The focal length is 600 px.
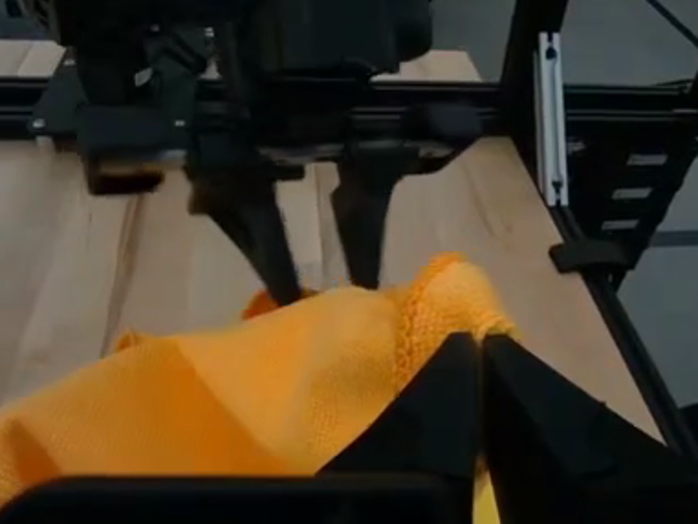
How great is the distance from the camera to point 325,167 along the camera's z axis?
530mm

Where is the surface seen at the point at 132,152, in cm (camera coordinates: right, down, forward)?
(-8.3, -4.3, 24.6)

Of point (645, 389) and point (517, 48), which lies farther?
point (517, 48)

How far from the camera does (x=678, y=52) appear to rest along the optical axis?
2.642 metres

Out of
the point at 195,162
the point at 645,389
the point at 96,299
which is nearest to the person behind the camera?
the point at 195,162

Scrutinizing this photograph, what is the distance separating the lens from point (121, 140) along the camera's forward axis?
0.235m

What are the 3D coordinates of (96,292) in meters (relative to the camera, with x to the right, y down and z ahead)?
(-0.165, 0.020, 0.418)

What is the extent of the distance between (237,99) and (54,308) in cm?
22.0

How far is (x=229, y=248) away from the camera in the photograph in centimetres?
45.2

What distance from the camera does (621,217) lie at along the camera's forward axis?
2.107 feet

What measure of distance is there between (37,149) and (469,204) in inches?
14.32

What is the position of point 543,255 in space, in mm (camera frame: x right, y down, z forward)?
(154, -5, 455)

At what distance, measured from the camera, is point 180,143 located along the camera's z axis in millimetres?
254

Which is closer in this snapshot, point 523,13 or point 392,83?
point 523,13

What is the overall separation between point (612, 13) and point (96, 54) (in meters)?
3.130

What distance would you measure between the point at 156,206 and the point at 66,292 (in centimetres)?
9.9

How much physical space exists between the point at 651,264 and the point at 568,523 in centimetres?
176.5

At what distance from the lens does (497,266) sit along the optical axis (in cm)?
44.5

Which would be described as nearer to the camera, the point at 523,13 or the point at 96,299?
the point at 96,299

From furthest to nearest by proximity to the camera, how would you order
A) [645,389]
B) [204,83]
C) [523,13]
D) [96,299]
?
[204,83] → [523,13] → [96,299] → [645,389]

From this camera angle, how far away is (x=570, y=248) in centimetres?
45.1

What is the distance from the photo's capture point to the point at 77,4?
17.60 inches

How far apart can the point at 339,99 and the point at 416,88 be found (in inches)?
13.78
